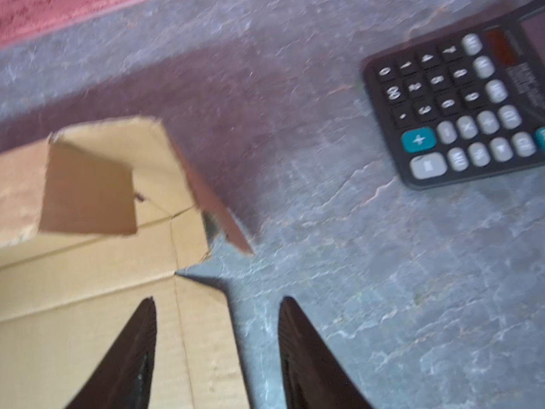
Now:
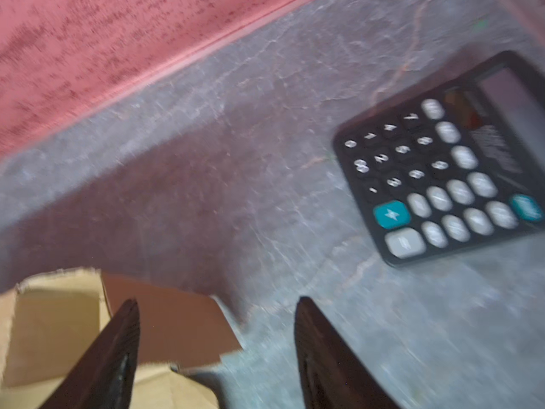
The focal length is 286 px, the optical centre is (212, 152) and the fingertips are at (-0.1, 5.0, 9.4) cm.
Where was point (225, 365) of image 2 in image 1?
[234, 272]
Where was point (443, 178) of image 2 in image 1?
[474, 108]
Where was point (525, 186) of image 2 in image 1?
out of view
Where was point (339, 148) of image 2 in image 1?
[371, 76]
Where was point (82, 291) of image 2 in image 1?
[120, 158]
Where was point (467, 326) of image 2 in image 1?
[471, 244]
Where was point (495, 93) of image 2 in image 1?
[534, 33]
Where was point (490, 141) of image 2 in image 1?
[524, 78]
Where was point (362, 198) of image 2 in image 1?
[390, 124]
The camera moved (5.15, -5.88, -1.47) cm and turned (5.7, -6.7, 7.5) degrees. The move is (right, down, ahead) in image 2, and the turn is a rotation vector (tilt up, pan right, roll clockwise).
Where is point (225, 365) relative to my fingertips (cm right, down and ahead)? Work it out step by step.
Match in image 1: (234, 272)
Lens distortion: small
Without the rotation = (234, 272) rotated by (-5.7, 6.7, -7.5) degrees = (289, 303)
Disparity in x = 289 - 225 = 64 px
Pixels from centre = 289 - 212 = 77 px
Depth = (focal length * move right - pixels from centre * move ahead) / disparity = (286 * 5.15 - 77 * (-1.47)) / 64 = (1472.9 - (-113.19)) / 64 = 1586.09 / 64 = 24.8 cm
Right of the camera ~ 1.1 cm
Down from the camera ~ 17.4 cm
Offset = (right, down, depth) - fingertips = (1.1, 17.4, 24.8) - (-0.1, 5.0, 9.4) = (1.2, 12.4, 15.4) cm
Would the fingertips close on that exact spot? no
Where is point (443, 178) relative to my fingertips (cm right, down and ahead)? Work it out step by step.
Match in image 1: (474, 108)
Lens distortion: small
Without the rotation = (474, 108) rotated by (-5.7, 6.7, -7.5) degrees = (530, 93)
Disparity in x = 530 - 443 = 87 px
Pixels from centre = 530 - 212 = 318 px
Depth = (focal length * move right - pixels from centre * move ahead) / disparity = (286 * 5.15 - 318 * (-1.47)) / 87 = (1472.9 - (-467.46)) / 87 = 1940.36 / 87 = 22.3 cm
Right of the camera ~ 18.1 cm
Down from the camera ~ 1.9 cm
Offset = (right, down, depth) - fingertips = (18.1, 1.9, 22.3) - (-0.1, 5.0, 9.4) = (18.2, -3.1, 12.9) cm
Would the fingertips close on that exact spot? no
